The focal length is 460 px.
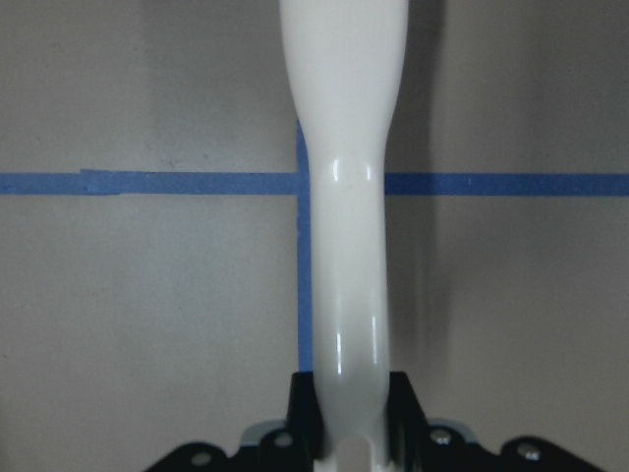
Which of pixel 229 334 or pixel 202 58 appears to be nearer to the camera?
pixel 202 58

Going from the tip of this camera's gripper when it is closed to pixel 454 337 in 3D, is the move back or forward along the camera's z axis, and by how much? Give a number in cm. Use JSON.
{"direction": "forward", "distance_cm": 5.8}

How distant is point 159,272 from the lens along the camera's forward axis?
0.214 meters

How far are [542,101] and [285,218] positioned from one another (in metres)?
0.120

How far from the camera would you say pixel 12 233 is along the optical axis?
0.211 meters

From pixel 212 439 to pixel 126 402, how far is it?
0.157ft

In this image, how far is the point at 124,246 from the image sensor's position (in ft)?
0.694

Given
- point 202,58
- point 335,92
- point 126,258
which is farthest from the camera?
point 126,258

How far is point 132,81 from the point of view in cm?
19.4

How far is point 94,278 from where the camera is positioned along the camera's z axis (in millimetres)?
216

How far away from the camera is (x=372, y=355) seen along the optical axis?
0.138 m

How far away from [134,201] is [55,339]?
8.3 centimetres

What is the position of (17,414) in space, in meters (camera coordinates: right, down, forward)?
(-0.155, 0.092, 0.235)

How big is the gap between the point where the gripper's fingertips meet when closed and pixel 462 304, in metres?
0.083

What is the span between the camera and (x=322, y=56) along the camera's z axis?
13.9cm

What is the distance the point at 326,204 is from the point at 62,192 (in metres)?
0.135

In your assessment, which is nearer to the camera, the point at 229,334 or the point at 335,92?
the point at 335,92

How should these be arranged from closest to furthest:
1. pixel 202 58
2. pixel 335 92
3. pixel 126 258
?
1. pixel 335 92
2. pixel 202 58
3. pixel 126 258

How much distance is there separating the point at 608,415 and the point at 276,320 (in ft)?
0.568

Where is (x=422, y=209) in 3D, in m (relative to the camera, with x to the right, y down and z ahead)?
(0.048, -0.012, 0.204)

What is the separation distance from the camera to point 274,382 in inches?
8.92

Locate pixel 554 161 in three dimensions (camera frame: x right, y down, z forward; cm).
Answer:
(10.4, -3.3, 19.8)

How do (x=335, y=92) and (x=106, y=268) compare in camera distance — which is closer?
(x=335, y=92)

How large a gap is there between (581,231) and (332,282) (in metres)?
0.133

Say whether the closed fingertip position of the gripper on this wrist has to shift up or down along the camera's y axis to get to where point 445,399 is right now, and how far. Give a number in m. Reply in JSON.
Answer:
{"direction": "down", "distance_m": 0.023}

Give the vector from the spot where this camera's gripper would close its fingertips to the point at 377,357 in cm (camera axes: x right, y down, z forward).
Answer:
(0.7, -2.1, -2.2)

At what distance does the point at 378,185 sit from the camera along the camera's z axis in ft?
0.471
